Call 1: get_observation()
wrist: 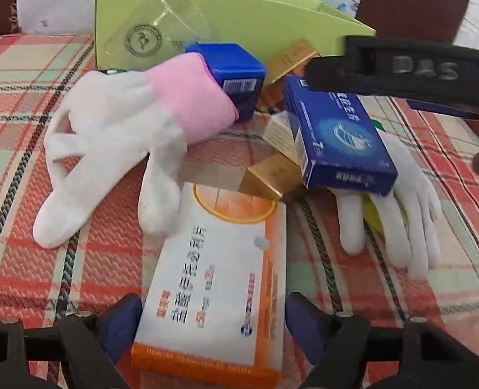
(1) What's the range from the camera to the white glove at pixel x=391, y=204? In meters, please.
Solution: 0.196m.
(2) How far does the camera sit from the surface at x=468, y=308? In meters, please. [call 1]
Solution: 0.218m.
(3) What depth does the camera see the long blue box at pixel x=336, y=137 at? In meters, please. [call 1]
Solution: 0.197m.
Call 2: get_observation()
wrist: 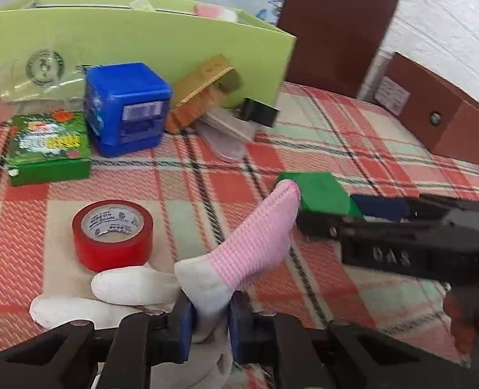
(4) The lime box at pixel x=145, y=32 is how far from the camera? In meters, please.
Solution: 0.257m.
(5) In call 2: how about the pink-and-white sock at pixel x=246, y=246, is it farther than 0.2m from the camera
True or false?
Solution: False.
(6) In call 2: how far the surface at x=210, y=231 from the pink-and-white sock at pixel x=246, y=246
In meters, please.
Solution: 0.089m.
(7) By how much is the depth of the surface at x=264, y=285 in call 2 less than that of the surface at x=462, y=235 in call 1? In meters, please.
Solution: 0.080m.
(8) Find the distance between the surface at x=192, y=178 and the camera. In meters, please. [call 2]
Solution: 0.260m.
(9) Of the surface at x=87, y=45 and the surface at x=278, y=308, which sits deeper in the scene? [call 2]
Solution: The surface at x=87, y=45.
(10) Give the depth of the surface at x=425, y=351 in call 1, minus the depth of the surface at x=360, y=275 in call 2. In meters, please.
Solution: -0.165m.
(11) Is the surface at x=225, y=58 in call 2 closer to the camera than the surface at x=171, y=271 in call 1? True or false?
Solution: False.
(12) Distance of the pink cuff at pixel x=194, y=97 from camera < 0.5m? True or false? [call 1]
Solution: True.
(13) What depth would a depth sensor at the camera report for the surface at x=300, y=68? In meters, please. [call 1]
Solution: 0.297m.
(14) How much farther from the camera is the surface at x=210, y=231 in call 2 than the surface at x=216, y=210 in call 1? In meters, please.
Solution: 0.046m.
